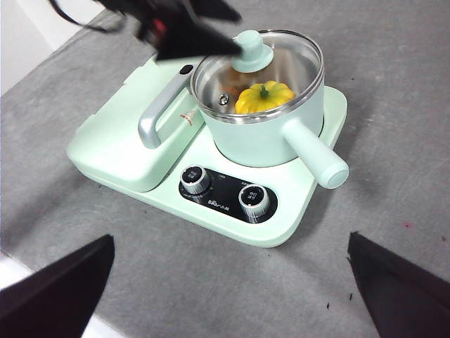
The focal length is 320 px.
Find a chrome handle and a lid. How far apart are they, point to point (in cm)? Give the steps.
Chrome handle: at (150, 140), depth ≈ 40.9 cm
Lid: at (296, 66), depth ≈ 39.0 cm
Gap in the image plane ≈ 20.4 cm
Depth gap = 40.9 - 39.0 = 1.9 cm
Distance = √(gap in the image plane² + depth gap²) = √(20.4² + 1.9²) = 20.5 cm
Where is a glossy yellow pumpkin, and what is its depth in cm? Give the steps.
Pixel: (263, 96)
Opposite edges: (235, 103), (290, 89)
Size in pixels = √((290 - 235)² + (103 - 89)²) = 57 px
Physical size ≈ 7.1 cm
Depth = focal length × physical size / size in pixels = 320 × 7.1 / 57 = 39.9 cm
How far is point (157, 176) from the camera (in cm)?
41.6
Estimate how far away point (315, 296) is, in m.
0.347
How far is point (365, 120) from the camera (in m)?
0.476
